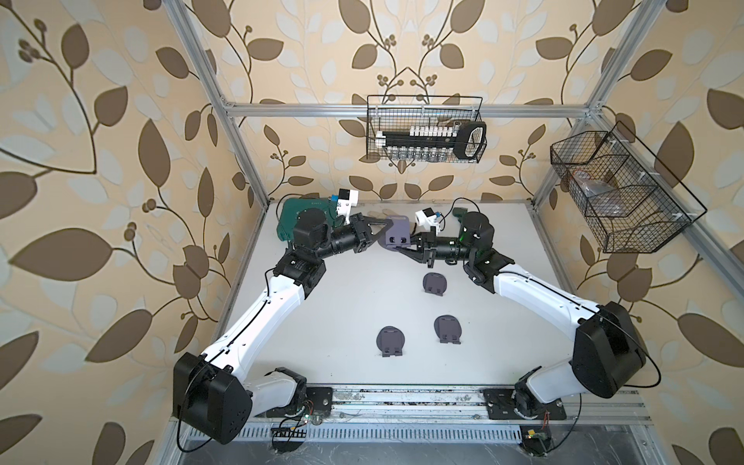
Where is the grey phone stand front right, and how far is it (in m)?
(447, 328), 0.880 m
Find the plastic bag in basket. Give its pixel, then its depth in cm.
(604, 199), 71.3 cm
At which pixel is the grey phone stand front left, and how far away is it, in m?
(390, 340), 0.855 m
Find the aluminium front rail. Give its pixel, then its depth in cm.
(347, 405), 77.1 cm
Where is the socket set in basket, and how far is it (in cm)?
(465, 140), 84.0 cm
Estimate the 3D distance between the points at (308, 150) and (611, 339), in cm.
100.6
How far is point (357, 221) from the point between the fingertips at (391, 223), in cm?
10.2
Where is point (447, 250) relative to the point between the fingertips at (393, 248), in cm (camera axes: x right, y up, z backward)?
12.4, -0.3, 3.8
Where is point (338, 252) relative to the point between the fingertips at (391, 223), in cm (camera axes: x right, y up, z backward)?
-11.9, -6.4, 5.7
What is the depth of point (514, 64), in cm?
83.7
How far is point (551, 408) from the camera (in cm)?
74.6
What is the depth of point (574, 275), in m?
1.038
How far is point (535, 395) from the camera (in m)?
0.630
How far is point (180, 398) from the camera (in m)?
0.412
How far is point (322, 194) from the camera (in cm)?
123.3
